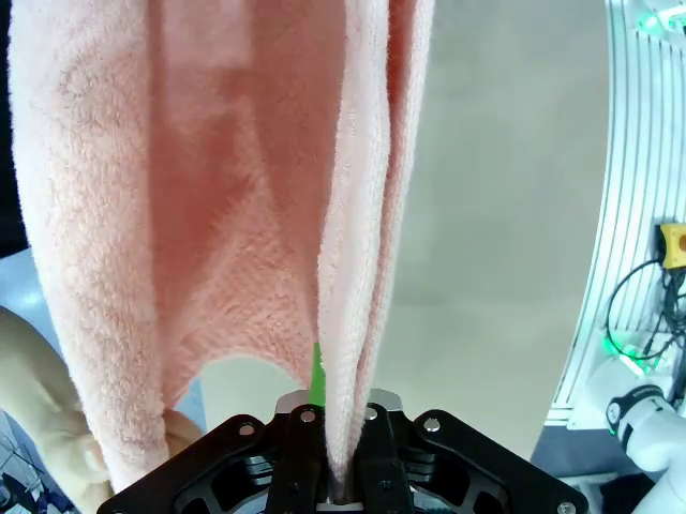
The distance between the lens and pixel (456, 59) is 44.4 centimeters.
Depth-wise, of pixel (658, 293) and pixel (580, 30), the nearer is pixel (580, 30).
The estimated depth of pixel (587, 126) from the camera is 43.6 centimeters.
Between pixel (624, 225) and pixel (492, 147), the object deeper in the scene is pixel (624, 225).
From the lens, pixel (501, 436) is about 57.6 centimeters away.
The distance from pixel (624, 225) to pixel (456, 59) is 44.7 centimeters.
